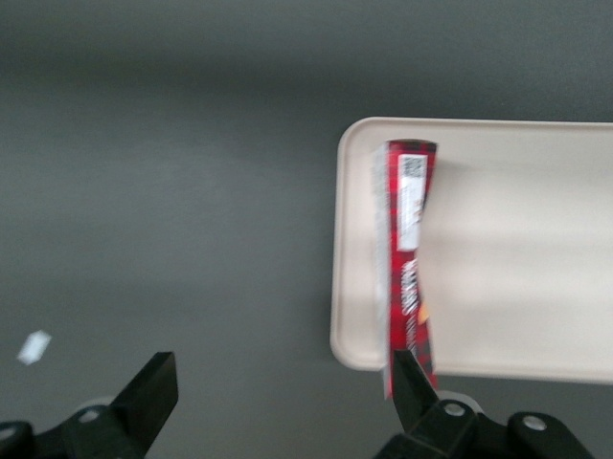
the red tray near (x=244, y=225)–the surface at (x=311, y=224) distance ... no red tray in view
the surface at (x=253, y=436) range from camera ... 439 millimeters
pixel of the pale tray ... (x=518, y=269)
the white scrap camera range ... 443 millimeters
